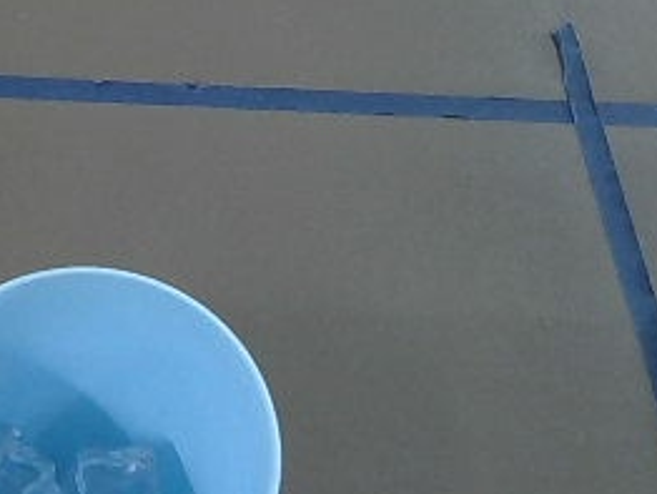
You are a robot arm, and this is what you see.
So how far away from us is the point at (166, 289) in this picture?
~9.6 inches
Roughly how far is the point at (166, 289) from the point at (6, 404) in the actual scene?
~2.1 inches
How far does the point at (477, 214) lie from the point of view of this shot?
~15.0 inches
